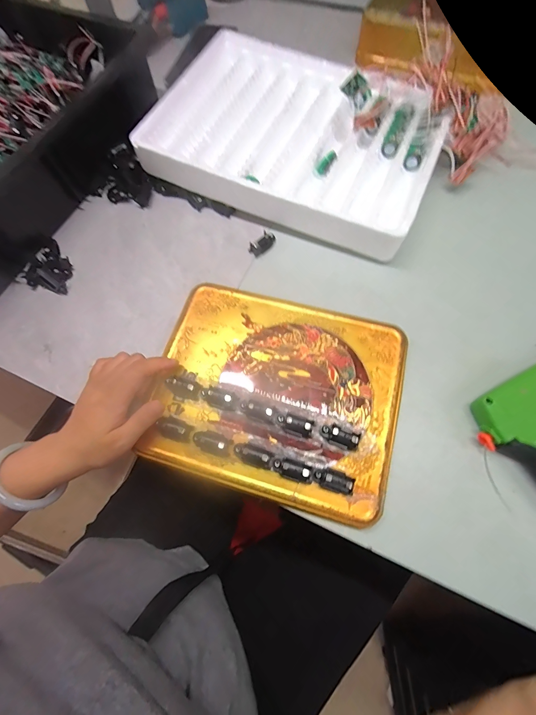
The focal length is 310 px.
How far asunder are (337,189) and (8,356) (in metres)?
0.42

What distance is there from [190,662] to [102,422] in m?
0.25

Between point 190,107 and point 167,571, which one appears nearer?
point 167,571

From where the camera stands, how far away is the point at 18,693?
0.590 ft

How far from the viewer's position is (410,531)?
260mm

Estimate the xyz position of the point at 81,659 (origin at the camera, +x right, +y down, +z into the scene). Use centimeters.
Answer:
(-12.7, 20.6, 21.0)

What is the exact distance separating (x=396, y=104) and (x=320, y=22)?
440 mm

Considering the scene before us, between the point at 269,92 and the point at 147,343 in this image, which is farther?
the point at 269,92

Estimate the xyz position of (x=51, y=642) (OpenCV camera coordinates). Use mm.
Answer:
(-146, 193, 208)

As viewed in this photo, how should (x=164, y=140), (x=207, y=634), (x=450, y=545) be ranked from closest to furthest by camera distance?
(x=450, y=545), (x=207, y=634), (x=164, y=140)

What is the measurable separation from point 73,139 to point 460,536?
566 millimetres

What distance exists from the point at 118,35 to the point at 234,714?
0.82m

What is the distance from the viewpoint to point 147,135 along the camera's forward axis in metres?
0.37

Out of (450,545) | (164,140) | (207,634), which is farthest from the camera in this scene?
(164,140)

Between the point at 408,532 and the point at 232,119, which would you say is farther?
the point at 232,119

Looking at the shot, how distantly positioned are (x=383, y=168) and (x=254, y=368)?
298mm

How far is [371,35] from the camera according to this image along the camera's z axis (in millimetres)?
443

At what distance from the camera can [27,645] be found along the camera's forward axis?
19.9 centimetres

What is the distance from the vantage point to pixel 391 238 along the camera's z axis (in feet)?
1.09

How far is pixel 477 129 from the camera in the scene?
370 millimetres

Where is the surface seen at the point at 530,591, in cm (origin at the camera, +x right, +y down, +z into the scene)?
(20.6, 18.4, 24.2)

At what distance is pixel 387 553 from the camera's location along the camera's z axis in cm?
25.7

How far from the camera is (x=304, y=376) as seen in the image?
30.3 centimetres
